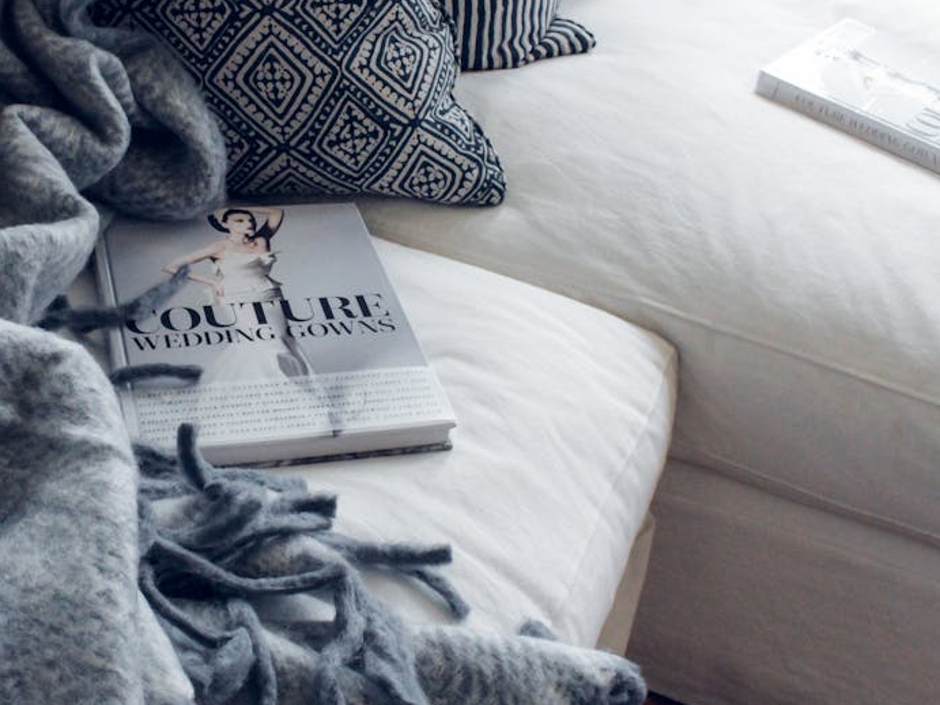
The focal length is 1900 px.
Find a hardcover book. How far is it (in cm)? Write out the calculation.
Pixel: (272, 338)
Endpoints: (97, 263), (453, 415)
Size in pixels = sqrt((453 - 97)^2 + (415 - 263)^2) = 387 px
Physical size: about 29.0 cm
Distance from the camera = focal length * physical size / size in pixels = 1900 * 29.0 / 387 = 142.4 cm
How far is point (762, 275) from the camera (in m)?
1.55
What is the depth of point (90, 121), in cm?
144.4
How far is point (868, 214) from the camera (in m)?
1.59
